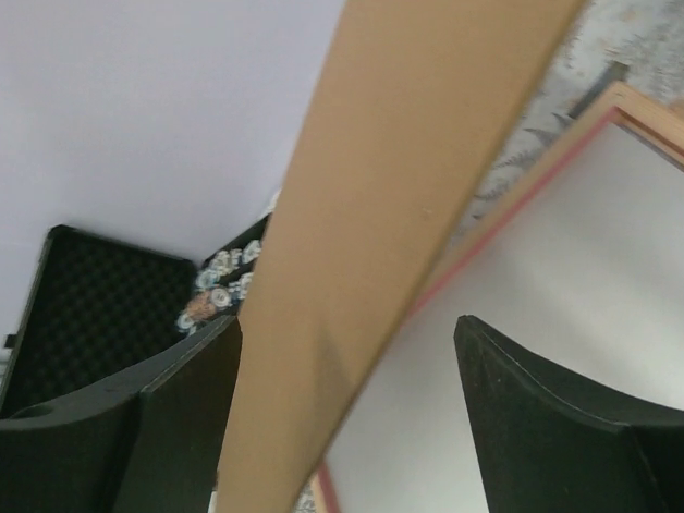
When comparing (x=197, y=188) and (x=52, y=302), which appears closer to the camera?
(x=52, y=302)

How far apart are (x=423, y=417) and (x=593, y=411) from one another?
358 mm

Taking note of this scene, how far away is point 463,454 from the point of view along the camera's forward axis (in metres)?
0.365

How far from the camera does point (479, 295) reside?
39.8 cm

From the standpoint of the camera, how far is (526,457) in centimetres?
8.9

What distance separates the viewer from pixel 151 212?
701 mm

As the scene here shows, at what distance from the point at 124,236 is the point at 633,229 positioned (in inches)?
25.88

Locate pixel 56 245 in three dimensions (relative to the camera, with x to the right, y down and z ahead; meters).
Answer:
(-0.382, -0.015, 0.636)

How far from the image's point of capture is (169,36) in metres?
0.569

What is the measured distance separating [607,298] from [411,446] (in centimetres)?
20.5

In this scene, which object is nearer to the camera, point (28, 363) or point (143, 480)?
point (143, 480)

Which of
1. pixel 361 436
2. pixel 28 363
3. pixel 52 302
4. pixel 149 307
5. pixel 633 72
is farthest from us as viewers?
pixel 149 307

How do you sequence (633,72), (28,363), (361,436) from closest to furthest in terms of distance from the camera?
(633,72), (361,436), (28,363)

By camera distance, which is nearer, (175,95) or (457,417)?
(457,417)

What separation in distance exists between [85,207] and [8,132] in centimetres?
12.8

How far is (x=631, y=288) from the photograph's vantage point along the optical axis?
30.7 centimetres

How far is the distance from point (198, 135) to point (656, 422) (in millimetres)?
669

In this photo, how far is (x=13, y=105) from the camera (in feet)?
1.829

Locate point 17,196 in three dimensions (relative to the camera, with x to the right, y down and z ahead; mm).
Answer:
(-423, -78, 621)

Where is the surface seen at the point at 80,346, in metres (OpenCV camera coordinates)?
(-0.340, 0.117, 0.616)

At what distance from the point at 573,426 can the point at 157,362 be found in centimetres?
8.1

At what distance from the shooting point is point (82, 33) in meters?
0.537

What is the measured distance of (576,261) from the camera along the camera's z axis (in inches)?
13.44
